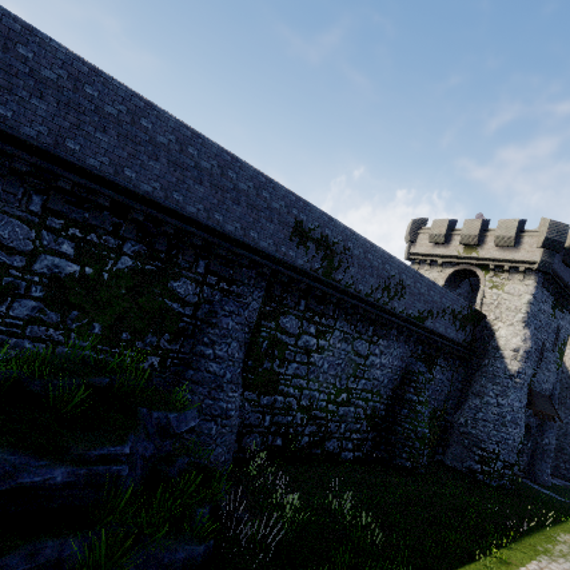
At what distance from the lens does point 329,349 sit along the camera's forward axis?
63.2ft

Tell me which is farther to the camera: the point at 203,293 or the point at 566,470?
the point at 566,470

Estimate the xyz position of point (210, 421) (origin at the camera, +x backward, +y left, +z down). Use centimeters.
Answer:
(-1373, 239, 445)

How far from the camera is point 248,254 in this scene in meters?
15.4

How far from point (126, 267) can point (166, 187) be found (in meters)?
2.67

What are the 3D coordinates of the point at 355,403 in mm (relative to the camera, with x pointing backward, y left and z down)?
(-20994, -3607, 6038)

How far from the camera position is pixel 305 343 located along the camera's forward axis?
59.9 feet

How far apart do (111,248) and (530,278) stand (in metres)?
25.4

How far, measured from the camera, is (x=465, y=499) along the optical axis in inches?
723

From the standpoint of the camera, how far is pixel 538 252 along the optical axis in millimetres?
26740

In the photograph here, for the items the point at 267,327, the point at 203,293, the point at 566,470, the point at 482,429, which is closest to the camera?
the point at 203,293

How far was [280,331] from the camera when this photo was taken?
1732 cm

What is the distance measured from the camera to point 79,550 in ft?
21.7

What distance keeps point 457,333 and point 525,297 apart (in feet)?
18.0

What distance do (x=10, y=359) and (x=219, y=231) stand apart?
7.49m

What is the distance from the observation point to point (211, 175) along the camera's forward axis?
14.1m

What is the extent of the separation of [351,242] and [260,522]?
463 inches

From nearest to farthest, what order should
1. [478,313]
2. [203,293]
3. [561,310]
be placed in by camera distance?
1. [203,293]
2. [478,313]
3. [561,310]

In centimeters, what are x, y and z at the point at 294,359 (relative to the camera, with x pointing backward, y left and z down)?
(-1796, -44, 322)

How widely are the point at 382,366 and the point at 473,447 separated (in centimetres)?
967

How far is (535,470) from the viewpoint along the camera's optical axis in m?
29.9

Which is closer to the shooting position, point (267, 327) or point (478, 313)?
point (267, 327)

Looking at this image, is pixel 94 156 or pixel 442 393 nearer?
pixel 94 156
